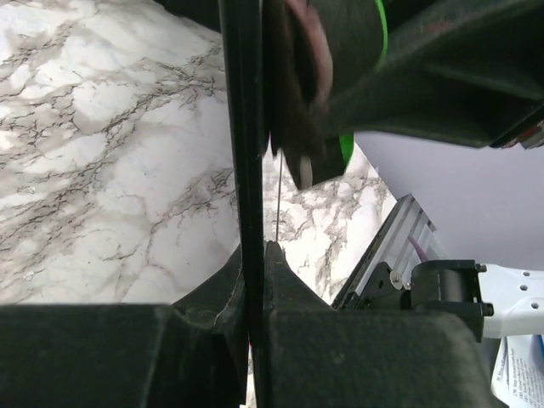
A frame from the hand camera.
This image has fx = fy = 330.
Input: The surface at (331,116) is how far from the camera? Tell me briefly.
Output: Its depth is about 9.0 cm.
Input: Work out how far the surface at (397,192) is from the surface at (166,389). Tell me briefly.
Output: It comes to 65.7 cm.
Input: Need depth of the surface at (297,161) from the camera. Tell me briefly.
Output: Approximately 10.9 cm.
